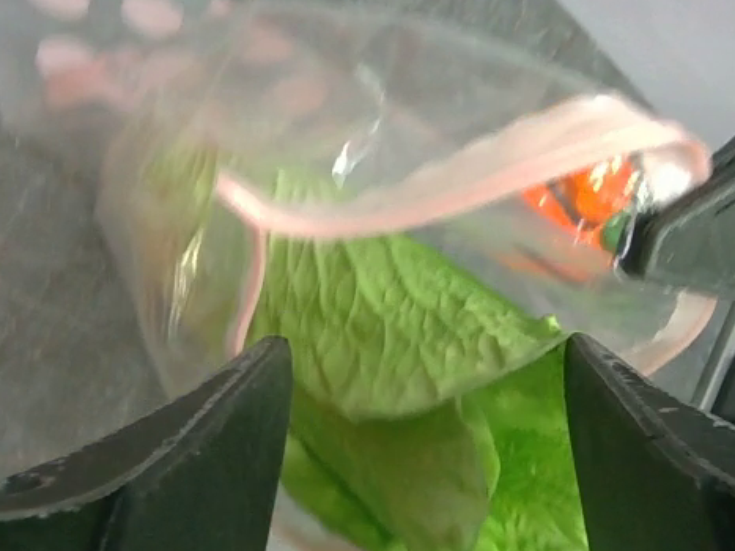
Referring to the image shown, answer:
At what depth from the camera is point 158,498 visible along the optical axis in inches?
3.15

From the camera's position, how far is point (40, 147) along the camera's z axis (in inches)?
14.41

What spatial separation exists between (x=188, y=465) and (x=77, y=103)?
34.5 centimetres

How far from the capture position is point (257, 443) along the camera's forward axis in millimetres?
122

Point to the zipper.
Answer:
(450,175)

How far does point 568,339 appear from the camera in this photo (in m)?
0.139

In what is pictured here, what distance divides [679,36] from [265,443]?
0.649 meters

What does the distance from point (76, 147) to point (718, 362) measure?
49.8cm

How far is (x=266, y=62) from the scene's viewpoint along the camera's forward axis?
442mm

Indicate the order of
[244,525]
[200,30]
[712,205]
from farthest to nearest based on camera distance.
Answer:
1. [200,30]
2. [712,205]
3. [244,525]

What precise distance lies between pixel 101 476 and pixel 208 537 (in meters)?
0.023

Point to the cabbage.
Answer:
(402, 312)

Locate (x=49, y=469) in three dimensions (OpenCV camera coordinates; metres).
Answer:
(-0.038, 0.023, 0.086)

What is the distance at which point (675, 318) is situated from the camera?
0.161 metres

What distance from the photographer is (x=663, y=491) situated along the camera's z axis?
8.2cm

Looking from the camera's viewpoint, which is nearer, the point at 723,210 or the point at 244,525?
the point at 244,525

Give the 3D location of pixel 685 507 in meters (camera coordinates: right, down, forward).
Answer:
(0.036, 0.027, 0.075)

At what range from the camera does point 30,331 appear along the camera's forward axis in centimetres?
33.0

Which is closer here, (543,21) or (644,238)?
(644,238)
